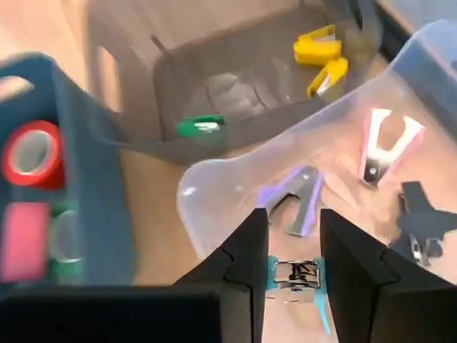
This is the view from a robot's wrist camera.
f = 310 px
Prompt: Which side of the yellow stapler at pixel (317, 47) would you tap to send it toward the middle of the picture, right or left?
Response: Right.

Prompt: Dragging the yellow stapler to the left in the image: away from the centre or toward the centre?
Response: Toward the centre.

